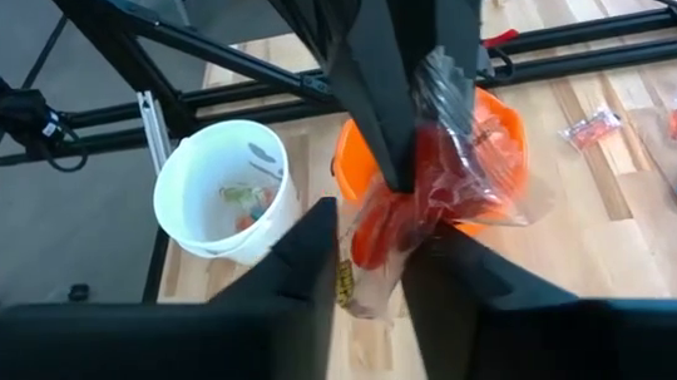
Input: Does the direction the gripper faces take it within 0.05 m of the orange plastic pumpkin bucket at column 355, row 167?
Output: no
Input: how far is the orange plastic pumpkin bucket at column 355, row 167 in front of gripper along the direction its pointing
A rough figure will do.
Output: Estimated 0.28 m.
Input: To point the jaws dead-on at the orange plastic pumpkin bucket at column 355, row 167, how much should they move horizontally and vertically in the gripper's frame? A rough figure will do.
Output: Go 0.01 m to the right and 0.10 m down.
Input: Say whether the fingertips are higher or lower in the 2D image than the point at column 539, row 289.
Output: In the 2D image, the fingertips appear higher than the point at column 539, row 289.
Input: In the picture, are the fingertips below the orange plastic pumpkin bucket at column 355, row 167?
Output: Yes.
